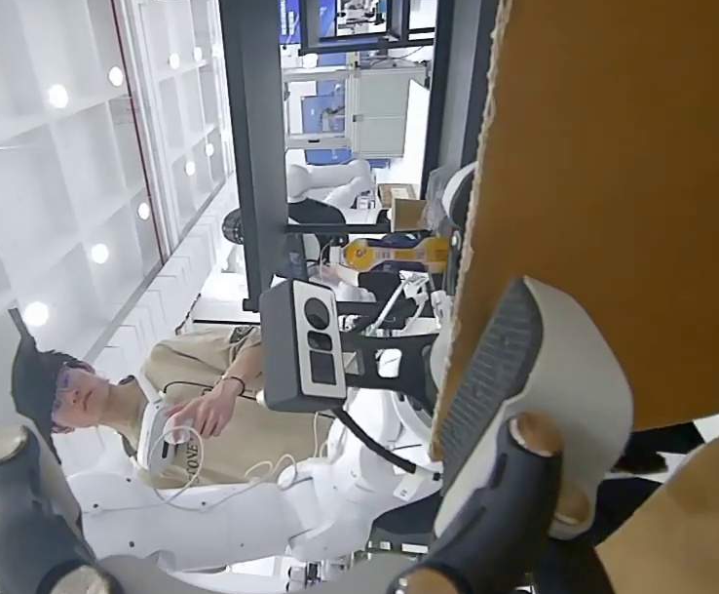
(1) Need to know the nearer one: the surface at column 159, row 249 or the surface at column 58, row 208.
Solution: surface at column 58, row 208
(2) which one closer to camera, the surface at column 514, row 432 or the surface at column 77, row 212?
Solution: surface at column 514, row 432
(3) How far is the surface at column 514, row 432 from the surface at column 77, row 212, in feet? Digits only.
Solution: 15.8
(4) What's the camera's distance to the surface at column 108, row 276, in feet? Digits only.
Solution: 14.8
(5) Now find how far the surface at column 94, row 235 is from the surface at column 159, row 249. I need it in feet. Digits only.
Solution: 3.2
